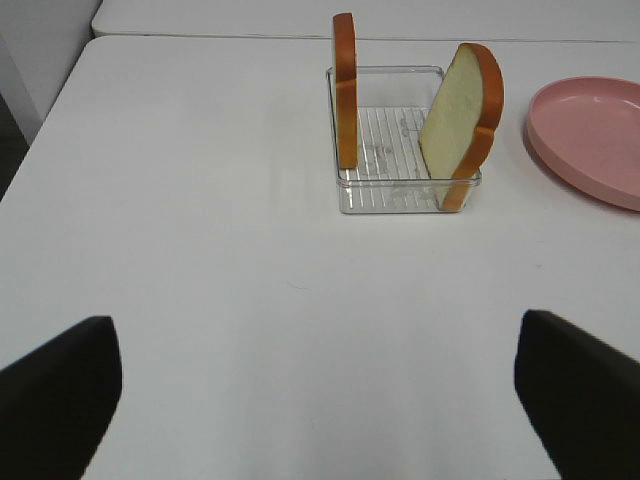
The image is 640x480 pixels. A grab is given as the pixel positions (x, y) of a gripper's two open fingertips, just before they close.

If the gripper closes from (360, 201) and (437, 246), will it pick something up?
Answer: No

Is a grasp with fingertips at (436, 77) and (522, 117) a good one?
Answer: Yes

